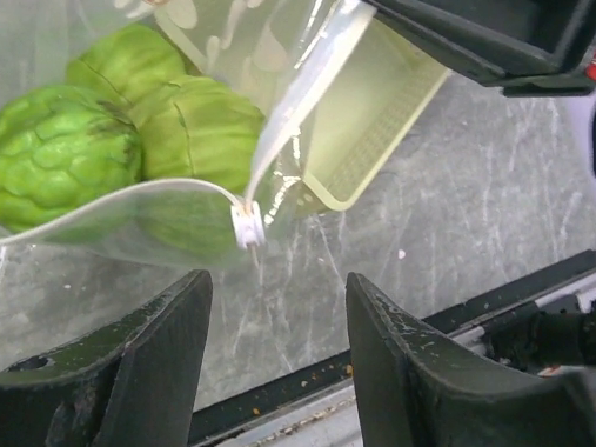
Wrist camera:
[request] Estimate how far from the lens the spot at <457, 289> is. Measure in inches. Roughly is fine. Return JSON.
[reply] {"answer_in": 21}
[request] Depth-wise, the spot at <272, 259> or the spot at <544, 149>: which comes first? Return JSON.
[reply] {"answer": "spot at <272, 259>"}
[request] Tell me how far into the scene the spot at <527, 115> sits, measured from the camera. Measure in inches. Roughly is fine. Return JSON.
[reply] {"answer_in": 26}
